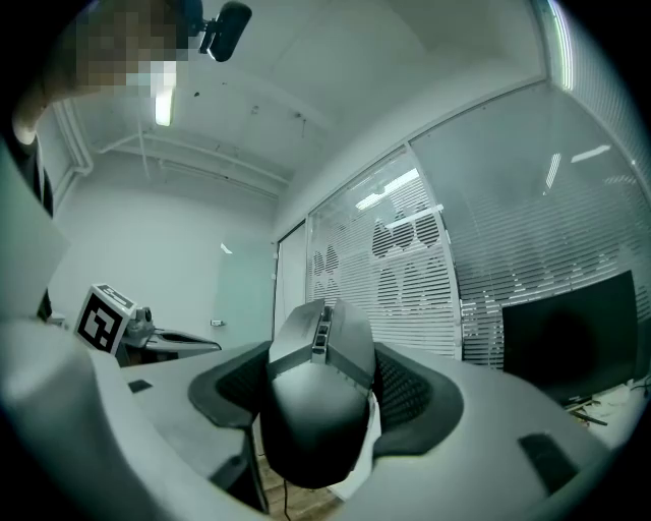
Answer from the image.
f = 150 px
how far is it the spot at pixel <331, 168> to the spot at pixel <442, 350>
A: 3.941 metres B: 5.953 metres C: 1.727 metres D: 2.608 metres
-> C
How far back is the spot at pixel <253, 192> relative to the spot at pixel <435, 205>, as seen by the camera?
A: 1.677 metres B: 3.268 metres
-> A
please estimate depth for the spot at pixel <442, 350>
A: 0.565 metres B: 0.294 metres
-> A
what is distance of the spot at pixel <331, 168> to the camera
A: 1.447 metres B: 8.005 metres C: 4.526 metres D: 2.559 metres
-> A
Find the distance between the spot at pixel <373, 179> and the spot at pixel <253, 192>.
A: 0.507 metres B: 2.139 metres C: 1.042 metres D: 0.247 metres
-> B
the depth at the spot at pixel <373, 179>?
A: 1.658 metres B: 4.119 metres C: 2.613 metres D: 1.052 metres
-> D
